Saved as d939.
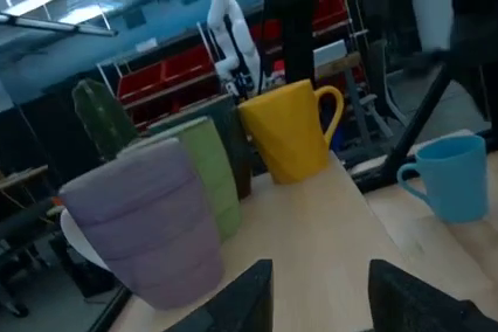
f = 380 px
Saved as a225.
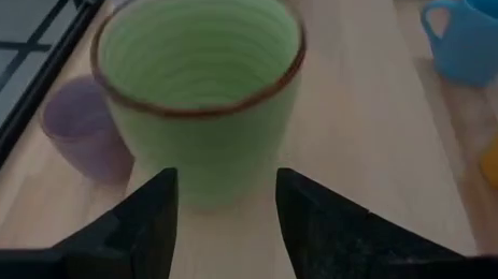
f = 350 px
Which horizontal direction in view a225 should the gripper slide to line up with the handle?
Right
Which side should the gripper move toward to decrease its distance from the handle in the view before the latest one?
Right
